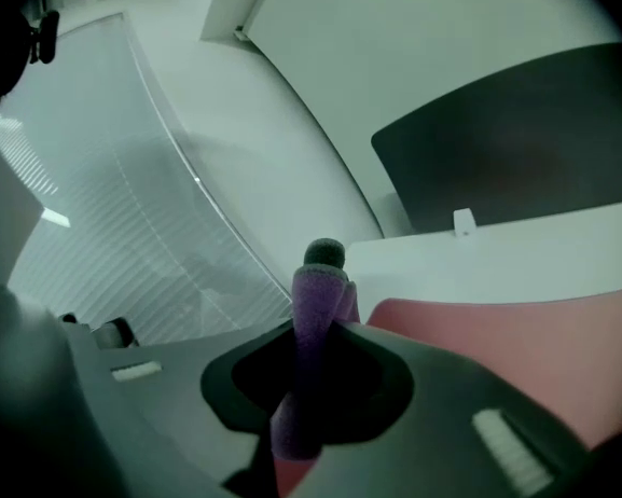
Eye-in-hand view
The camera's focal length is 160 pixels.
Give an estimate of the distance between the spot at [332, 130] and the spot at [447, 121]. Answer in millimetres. about 374 mm
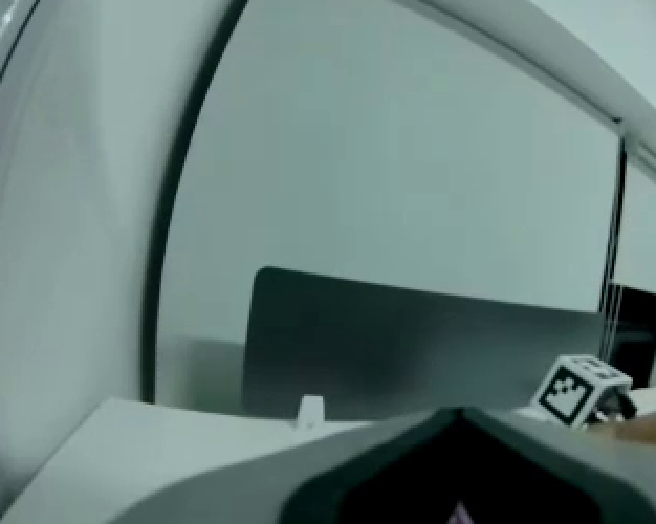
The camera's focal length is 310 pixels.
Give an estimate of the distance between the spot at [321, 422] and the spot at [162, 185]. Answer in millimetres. about 528 mm
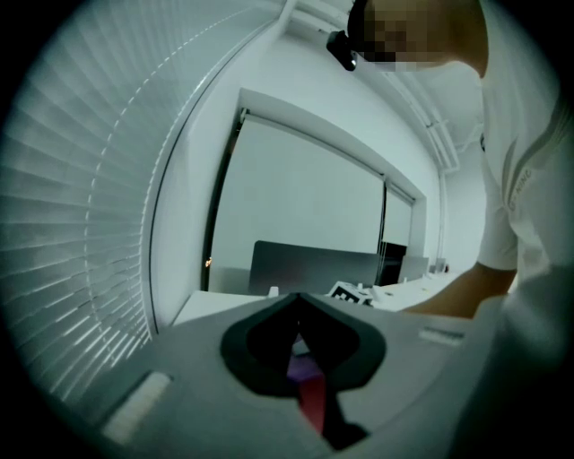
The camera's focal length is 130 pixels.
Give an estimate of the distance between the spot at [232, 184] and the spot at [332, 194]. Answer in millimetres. about 630 mm
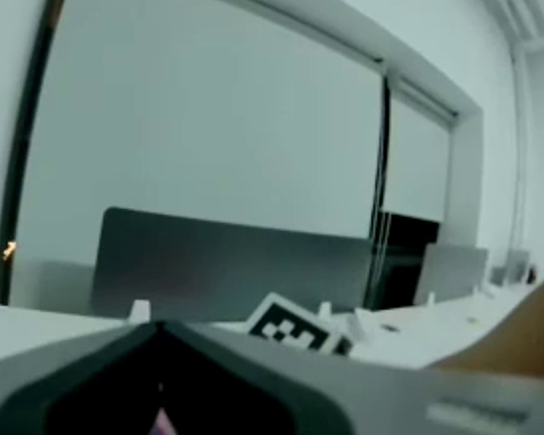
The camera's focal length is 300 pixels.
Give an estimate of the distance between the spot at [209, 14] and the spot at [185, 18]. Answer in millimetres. about 85 mm
